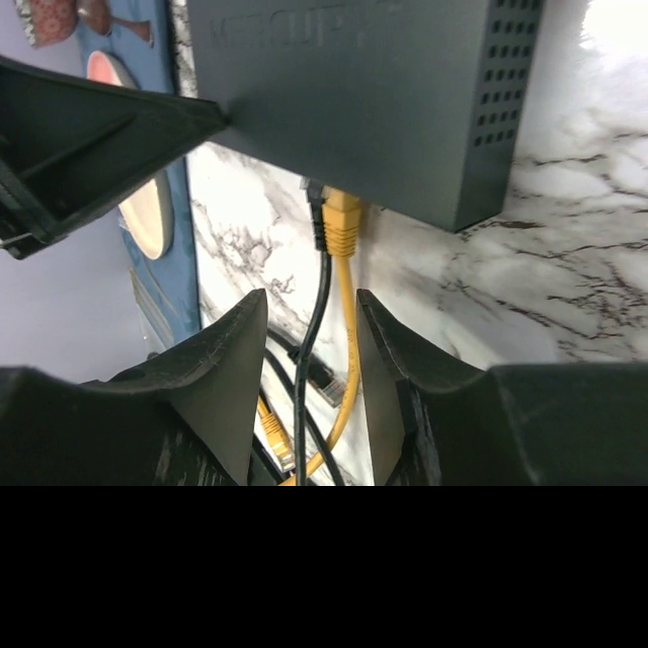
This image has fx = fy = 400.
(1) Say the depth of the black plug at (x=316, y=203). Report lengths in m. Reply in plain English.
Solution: The image puts the black plug at (x=316, y=203) at a depth of 0.16 metres.
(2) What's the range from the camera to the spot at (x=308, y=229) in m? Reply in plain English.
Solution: Measured from the camera, the spot at (x=308, y=229) is 0.20 metres away.
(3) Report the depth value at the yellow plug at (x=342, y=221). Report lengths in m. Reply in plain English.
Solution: In this image, the depth of the yellow plug at (x=342, y=221) is roughly 0.15 metres.
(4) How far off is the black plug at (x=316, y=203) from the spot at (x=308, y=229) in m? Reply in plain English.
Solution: The distance from the spot at (x=308, y=229) to the black plug at (x=316, y=203) is 0.04 metres.
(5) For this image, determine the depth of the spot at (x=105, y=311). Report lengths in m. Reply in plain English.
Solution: The range from the camera to the spot at (x=105, y=311) is 0.66 metres.
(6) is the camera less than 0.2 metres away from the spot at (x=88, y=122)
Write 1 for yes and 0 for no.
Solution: 1
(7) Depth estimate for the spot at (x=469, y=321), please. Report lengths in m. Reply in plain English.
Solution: The z-distance from the camera to the spot at (x=469, y=321) is 0.14 metres.
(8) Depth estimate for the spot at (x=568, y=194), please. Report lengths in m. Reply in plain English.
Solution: The depth of the spot at (x=568, y=194) is 0.10 metres.
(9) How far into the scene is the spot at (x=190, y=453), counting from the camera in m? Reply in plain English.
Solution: The camera is separated from the spot at (x=190, y=453) by 0.06 metres.
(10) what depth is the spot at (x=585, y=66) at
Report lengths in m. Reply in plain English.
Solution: The image puts the spot at (x=585, y=66) at a depth of 0.09 metres.
